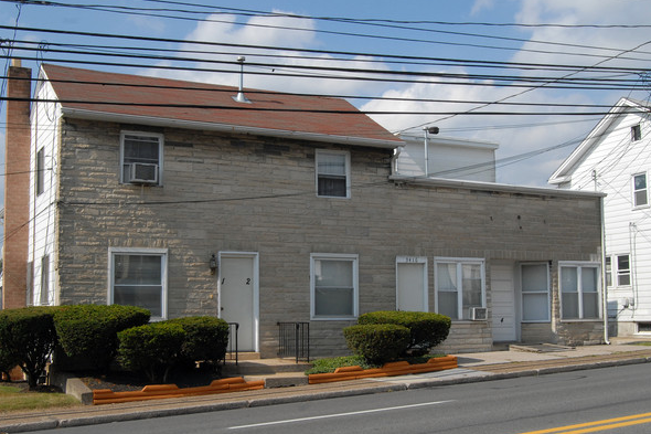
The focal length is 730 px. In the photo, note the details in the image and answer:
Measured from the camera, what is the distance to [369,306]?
18.6 meters

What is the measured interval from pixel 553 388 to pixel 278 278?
23.5ft

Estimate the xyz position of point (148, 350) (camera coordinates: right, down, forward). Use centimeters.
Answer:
(-327, 247, 1334)

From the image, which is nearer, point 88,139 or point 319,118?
point 88,139

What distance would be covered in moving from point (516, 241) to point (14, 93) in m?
14.7

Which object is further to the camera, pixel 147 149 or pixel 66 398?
pixel 147 149

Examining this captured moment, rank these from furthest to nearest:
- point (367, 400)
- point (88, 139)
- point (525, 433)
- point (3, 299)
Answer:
point (3, 299)
point (88, 139)
point (367, 400)
point (525, 433)

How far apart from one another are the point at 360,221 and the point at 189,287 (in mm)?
4825

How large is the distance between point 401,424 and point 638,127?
78.4 ft

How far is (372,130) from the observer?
64.8 feet

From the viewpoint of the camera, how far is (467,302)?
2006cm

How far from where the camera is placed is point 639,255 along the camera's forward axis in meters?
28.8

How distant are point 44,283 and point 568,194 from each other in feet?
48.7

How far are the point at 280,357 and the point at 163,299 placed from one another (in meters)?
3.13

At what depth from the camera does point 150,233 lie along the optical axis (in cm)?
1648

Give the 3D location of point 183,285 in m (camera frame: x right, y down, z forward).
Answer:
(-3.26, 1.57, 16.63)

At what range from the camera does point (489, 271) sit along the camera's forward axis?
2052cm

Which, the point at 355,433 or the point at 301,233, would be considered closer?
the point at 355,433

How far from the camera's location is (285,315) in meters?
17.6

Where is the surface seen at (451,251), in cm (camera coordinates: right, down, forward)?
(345, 94, 1988)

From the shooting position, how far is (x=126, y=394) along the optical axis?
12981 mm

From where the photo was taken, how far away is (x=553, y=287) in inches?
834

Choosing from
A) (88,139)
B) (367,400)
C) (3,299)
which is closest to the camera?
(367,400)
